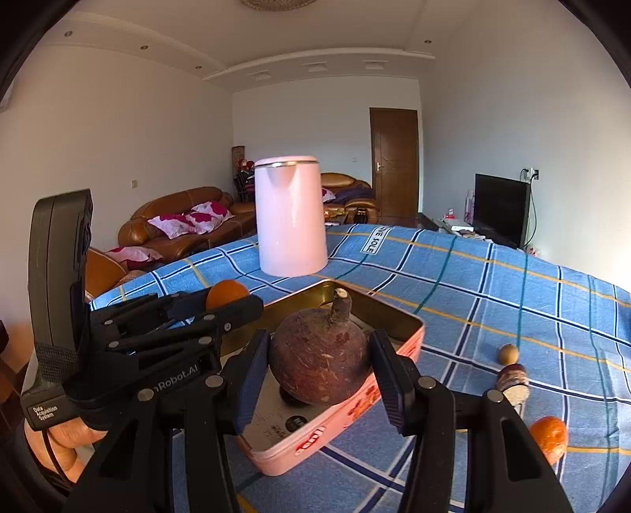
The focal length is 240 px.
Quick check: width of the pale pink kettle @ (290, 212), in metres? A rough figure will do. Approx. 0.12 metres
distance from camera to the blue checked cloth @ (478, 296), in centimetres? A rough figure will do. Approx. 32 centimetres
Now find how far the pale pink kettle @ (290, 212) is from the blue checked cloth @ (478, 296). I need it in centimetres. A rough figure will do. Approx. 34 centimetres
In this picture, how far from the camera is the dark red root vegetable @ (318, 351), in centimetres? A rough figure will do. Approx. 10 centimetres
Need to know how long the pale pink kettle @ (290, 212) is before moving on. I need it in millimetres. Approx. 211 millimetres
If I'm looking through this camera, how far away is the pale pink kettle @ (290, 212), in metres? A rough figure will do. Approx. 0.40 metres
